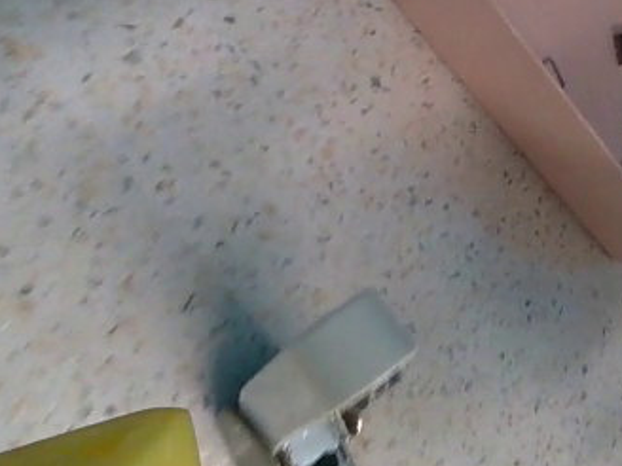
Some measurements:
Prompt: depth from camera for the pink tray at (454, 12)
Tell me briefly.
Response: 19.6 cm from the camera.

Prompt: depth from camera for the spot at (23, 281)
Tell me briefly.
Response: 17.2 cm from the camera.

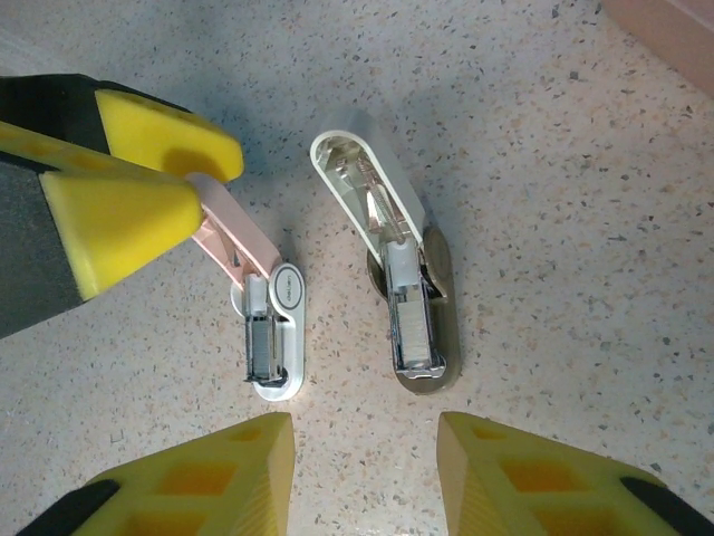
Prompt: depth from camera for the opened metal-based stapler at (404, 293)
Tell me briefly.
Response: 17.3 cm from the camera.

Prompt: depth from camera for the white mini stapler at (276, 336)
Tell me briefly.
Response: 21.2 cm from the camera.

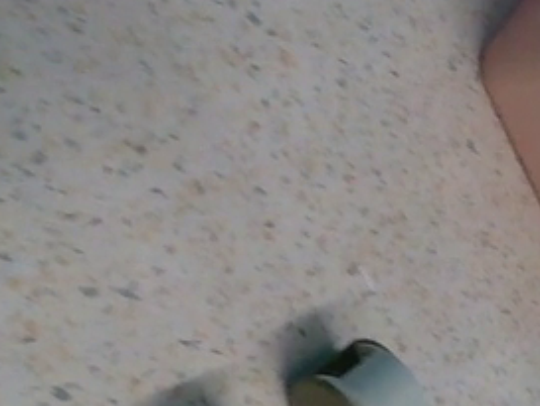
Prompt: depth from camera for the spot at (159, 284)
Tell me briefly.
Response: 20.7 cm from the camera.

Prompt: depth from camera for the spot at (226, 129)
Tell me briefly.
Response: 22.7 cm from the camera.

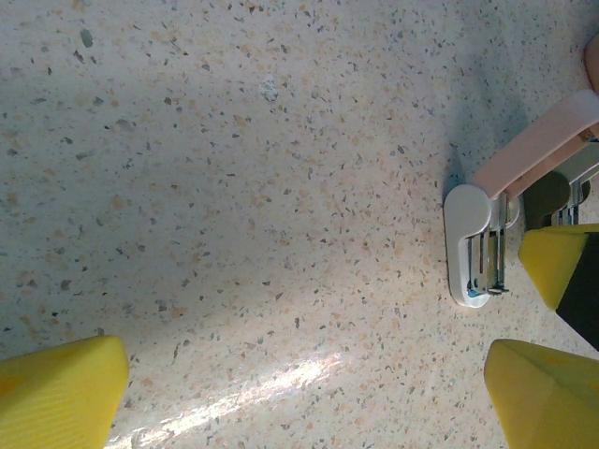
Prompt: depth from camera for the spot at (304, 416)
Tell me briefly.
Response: 15.1 cm from the camera.

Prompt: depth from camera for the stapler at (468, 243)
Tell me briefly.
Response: 18.4 cm from the camera.

